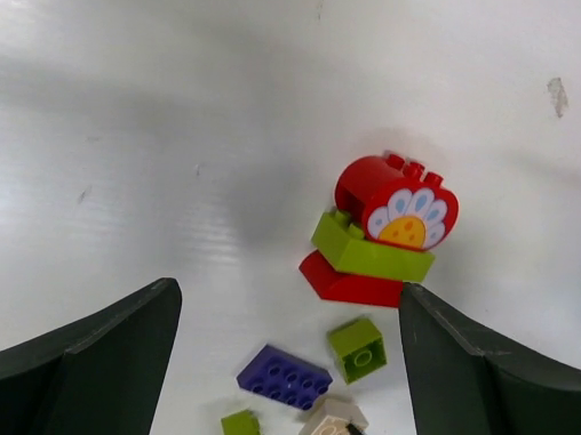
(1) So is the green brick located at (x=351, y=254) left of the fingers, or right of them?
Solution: right
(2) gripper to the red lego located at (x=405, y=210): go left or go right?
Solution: right
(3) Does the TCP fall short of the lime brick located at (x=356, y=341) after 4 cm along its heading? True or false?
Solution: true
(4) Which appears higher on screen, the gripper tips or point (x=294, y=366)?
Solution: the gripper tips
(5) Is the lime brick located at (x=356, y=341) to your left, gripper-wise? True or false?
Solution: false
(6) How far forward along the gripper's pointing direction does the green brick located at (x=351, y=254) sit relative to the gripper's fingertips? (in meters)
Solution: 0.059 m
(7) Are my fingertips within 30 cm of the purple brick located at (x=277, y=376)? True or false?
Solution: true
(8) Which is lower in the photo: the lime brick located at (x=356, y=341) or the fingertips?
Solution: the lime brick located at (x=356, y=341)
